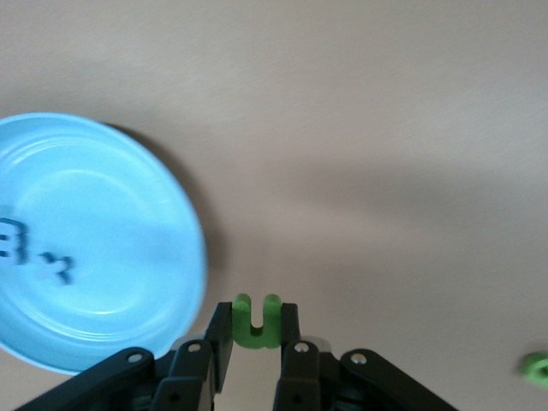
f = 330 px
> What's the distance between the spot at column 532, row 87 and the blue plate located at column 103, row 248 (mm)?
Roughly 325 mm in a straight line.
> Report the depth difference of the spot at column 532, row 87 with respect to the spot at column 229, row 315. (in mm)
The spot at column 532, row 87 is farther by 68 mm.
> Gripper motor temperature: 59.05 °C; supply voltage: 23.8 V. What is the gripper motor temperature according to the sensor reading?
The gripper motor temperature is 59.05 °C.
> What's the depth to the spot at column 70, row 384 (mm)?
96 mm or so.
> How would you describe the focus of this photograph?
The image is somewhat soft and lacks fine detail.
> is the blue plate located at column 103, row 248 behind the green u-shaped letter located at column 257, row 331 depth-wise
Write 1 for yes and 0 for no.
1
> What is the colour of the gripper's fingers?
Black
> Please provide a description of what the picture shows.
The picture shows a black gripper with a green U-shaped piece at its fingertips, beside a blue plate holding small blue pieces on a plain beige surface, with part of another green object at the right edge.
